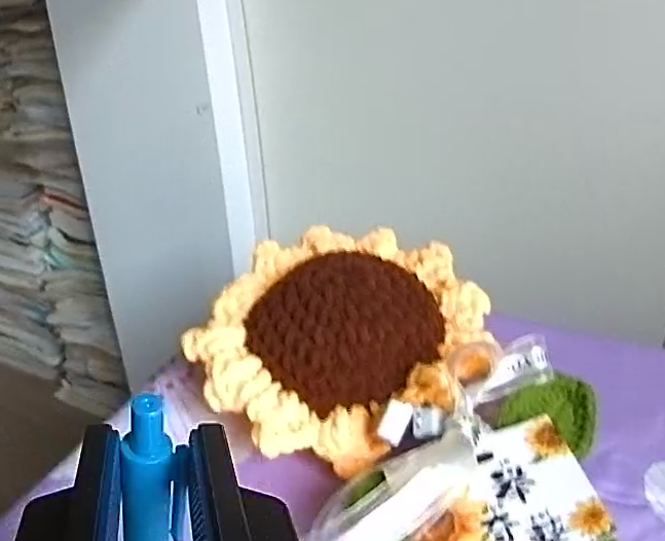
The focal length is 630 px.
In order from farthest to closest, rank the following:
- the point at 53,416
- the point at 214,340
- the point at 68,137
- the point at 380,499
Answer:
the point at 53,416 → the point at 68,137 → the point at 214,340 → the point at 380,499

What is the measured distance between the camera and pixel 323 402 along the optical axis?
0.371m

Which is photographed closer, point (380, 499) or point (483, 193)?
point (380, 499)

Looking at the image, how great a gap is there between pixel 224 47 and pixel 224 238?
0.229m

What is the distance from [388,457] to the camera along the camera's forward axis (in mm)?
355

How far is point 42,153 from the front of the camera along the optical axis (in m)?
0.927

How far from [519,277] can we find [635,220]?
153 mm

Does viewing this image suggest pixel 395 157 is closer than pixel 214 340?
No

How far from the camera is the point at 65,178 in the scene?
94.5 centimetres

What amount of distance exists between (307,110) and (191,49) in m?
0.148

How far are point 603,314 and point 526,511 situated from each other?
0.443 m

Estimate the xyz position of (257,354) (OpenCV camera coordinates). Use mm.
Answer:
(-46, 53, 394)

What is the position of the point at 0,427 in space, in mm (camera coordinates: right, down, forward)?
(-632, 312, 1080)

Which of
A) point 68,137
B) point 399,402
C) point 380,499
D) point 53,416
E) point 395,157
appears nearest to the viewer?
point 380,499

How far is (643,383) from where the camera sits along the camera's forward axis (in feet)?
1.407

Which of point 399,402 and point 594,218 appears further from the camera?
point 594,218

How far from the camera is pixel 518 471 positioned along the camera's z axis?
0.325 metres

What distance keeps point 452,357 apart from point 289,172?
0.434 meters

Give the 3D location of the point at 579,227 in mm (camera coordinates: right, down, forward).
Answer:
(273, -45, 655)

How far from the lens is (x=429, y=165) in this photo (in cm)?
68.9

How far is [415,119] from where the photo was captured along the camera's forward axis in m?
0.669

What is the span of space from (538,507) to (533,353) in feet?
0.326

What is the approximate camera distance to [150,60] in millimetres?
678
